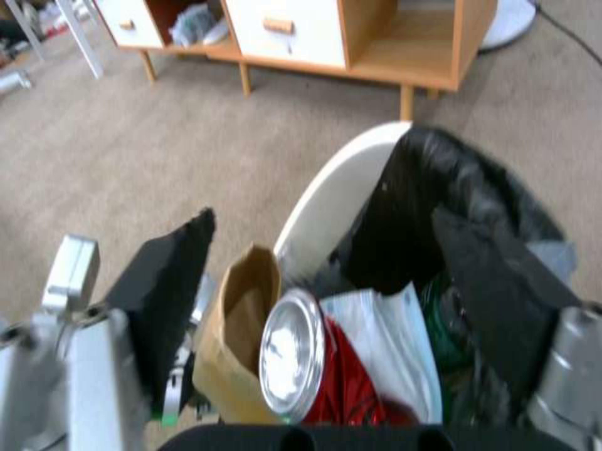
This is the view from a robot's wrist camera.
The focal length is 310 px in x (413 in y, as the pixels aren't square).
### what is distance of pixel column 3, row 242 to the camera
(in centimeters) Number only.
118.6

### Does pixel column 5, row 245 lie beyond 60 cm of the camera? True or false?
True.

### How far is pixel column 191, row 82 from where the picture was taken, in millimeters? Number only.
1545

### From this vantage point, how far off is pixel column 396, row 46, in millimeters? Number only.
866

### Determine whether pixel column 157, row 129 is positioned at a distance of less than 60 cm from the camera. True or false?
False.

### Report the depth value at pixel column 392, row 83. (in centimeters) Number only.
105.6

